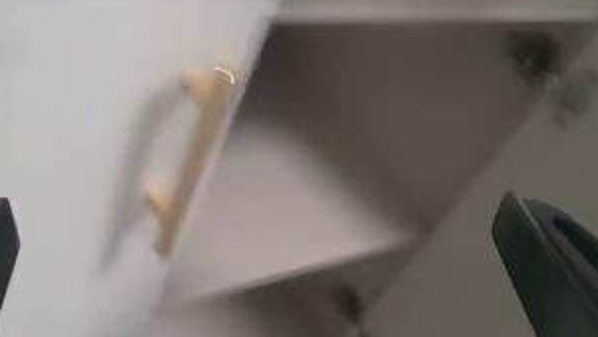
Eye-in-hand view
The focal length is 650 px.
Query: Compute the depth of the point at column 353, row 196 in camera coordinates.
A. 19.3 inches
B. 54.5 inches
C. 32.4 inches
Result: C. 32.4 inches
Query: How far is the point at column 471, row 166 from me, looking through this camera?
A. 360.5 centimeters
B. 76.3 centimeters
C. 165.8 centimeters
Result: B. 76.3 centimeters
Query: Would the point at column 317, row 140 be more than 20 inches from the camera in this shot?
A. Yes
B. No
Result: A. Yes
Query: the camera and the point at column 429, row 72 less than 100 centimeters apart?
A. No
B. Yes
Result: B. Yes
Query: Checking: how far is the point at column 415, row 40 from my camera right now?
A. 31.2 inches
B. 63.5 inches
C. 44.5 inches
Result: A. 31.2 inches
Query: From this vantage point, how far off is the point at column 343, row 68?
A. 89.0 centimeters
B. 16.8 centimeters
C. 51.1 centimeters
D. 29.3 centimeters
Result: A. 89.0 centimeters
